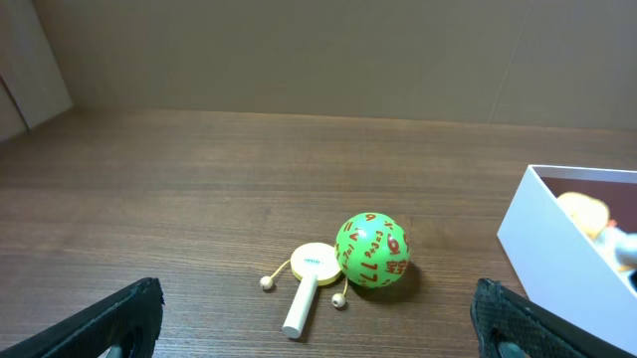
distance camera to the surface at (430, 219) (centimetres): 38
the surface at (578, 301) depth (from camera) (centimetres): 23
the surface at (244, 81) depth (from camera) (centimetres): 60
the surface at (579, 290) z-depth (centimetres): 23
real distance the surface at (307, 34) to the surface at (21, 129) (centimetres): 52
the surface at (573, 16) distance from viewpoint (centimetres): 50
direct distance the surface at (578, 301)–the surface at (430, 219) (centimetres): 17
